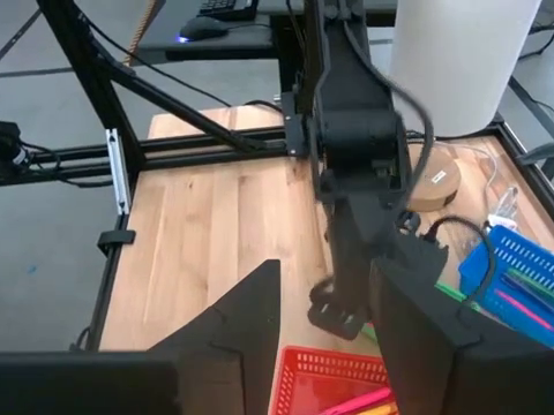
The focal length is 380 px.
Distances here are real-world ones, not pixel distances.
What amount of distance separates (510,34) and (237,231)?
0.465 metres

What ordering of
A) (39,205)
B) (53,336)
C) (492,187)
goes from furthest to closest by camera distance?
(39,205)
(53,336)
(492,187)

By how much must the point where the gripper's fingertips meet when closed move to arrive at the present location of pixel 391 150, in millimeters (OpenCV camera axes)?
(79, -66, 194)

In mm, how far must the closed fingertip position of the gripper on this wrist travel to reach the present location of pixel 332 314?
285

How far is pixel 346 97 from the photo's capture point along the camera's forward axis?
30.5 centimetres

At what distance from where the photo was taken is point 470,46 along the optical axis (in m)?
0.408

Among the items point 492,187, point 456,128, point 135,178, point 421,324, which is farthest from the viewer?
point 135,178

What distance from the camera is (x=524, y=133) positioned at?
1.994 m

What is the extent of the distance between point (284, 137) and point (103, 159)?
1.227 feet

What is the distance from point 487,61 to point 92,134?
2.179m

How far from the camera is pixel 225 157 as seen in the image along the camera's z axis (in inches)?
29.37

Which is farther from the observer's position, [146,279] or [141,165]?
[141,165]

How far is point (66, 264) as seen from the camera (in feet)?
5.329

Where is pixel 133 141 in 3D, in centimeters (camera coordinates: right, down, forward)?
(-26.6, -12.3, 70.5)

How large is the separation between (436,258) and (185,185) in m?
0.498

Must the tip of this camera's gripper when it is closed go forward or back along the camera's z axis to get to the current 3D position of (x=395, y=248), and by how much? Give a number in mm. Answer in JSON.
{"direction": "forward", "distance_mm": 177}

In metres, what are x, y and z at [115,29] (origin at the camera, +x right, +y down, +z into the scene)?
(-1.182, -1.313, 2.787)

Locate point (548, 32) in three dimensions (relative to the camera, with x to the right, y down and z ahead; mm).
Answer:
(1989, -1279, 2630)

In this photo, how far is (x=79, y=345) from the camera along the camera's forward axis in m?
0.519

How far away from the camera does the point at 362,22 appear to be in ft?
1.050

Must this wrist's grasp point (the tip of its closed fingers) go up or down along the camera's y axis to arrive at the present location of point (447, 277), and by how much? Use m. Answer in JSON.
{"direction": "down", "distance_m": 0.086}

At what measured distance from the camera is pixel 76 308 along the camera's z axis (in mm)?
1486

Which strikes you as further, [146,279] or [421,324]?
[146,279]

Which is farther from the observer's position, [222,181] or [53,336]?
[53,336]

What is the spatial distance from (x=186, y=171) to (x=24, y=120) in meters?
2.099

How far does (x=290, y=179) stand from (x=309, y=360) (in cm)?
34.9

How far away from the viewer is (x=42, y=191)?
1.927 metres
